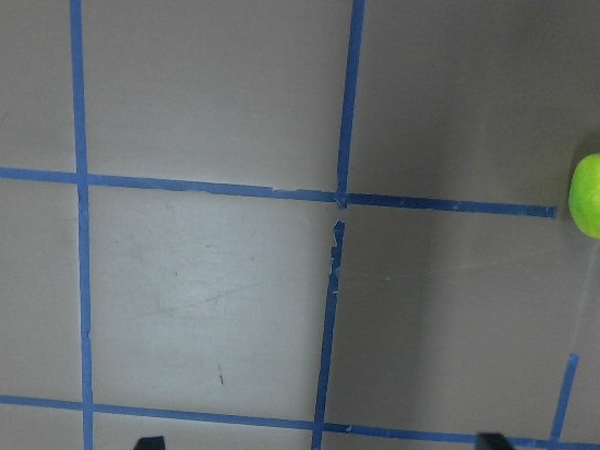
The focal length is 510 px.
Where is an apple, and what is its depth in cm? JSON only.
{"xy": [596, 197], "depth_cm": 40.0}
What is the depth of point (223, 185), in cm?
46.0
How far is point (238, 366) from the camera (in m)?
0.506
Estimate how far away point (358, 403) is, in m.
0.510
